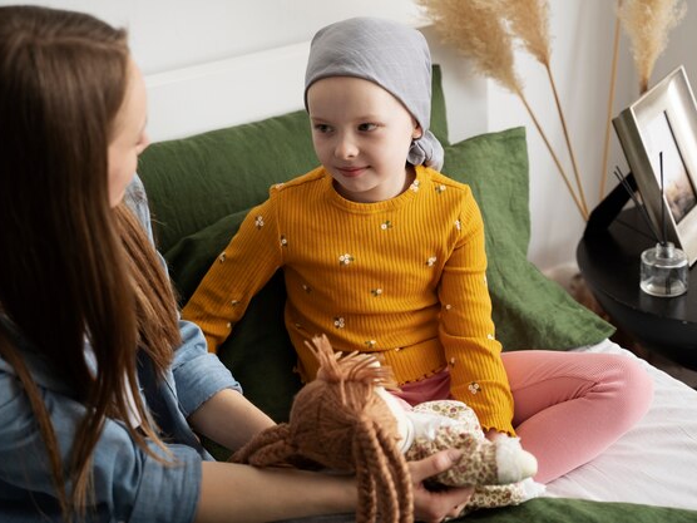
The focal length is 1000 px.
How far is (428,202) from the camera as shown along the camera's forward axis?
160 cm

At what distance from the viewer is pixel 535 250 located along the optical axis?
268cm

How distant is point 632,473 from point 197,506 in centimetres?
69

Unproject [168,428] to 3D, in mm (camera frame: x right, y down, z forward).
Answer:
(-247, 229, 1375)

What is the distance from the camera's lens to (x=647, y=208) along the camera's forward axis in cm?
202

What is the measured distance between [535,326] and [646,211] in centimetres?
49

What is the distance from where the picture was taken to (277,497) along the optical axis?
119 cm

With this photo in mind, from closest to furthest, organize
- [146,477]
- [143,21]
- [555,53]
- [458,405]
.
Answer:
[146,477]
[458,405]
[143,21]
[555,53]

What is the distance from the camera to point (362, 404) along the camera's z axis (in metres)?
1.09

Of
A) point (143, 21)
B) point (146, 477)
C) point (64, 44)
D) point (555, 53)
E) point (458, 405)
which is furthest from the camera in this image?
point (555, 53)

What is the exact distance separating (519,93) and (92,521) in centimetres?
140

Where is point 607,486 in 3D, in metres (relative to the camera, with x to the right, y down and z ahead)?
(0.38, 0.33, 1.49)

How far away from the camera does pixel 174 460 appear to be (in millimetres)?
1189

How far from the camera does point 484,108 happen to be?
2222mm

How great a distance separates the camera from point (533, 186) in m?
2.59

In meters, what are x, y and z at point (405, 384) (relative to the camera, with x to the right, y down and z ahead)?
(0.09, 0.20, 1.61)

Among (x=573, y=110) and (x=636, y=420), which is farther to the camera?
(x=573, y=110)

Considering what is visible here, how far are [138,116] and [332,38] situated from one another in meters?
0.49

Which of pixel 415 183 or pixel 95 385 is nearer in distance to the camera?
pixel 95 385

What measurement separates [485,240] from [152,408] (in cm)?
70

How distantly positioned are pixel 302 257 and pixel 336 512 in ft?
1.61

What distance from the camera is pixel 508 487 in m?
1.33

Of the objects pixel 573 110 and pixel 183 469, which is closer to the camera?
pixel 183 469
